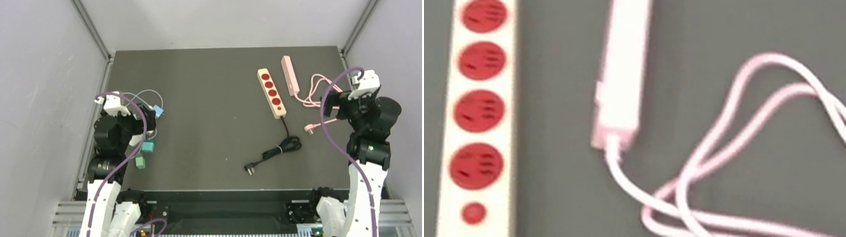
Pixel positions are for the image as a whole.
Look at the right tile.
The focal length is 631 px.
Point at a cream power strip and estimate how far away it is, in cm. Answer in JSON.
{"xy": [477, 136], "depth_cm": 43.9}
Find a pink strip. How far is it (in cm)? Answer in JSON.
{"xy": [626, 34], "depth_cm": 47.6}
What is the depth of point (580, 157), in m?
0.470
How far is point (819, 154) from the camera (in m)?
0.492
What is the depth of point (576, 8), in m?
0.538
